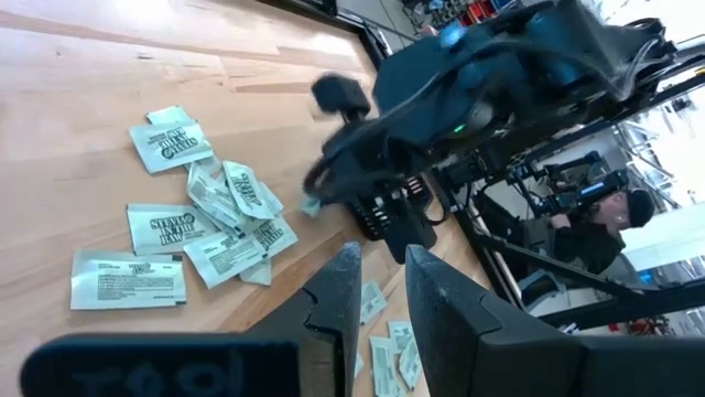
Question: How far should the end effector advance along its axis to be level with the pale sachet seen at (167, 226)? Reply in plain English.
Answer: Along the gripper's pointing direction, the pale sachet seen at (167, 226) lies ahead of the fingertips by 5.2 in.

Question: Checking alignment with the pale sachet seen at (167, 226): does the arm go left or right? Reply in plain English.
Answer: To bring the tool in line with the pale sachet seen at (167, 226), nudge it left.

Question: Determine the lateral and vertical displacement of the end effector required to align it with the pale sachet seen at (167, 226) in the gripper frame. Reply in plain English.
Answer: The sideways and vertical offset from the gripper's axis to the pale sachet seen at (167, 226) is 5.6 in to the left and 1.8 in down.

